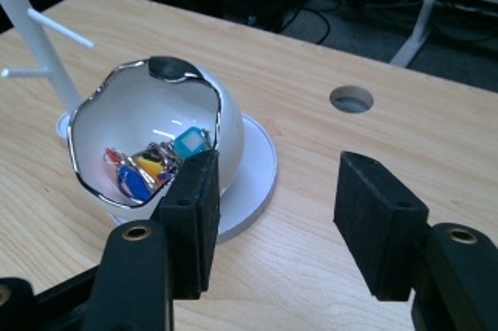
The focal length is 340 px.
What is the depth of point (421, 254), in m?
0.072
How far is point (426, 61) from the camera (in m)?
1.488
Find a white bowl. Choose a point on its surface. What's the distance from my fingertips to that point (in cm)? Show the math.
Where the fingertips would meet: at (278, 186), depth ≈ 11.2 cm
White bowl: at (160, 96), depth ≈ 30.0 cm
Ahead = object depth − fingertip depth = 30.0 − 11.2 = 18.8 cm
Right of the fingertips ≈ -9.1 cm
Down from the fingertips ≈ -6.9 cm
Distance = √(ahead² + right² + down²) = √(18.8² + (-9.1)² + (-6.9)²) = 22.0 cm
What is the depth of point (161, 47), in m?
0.480
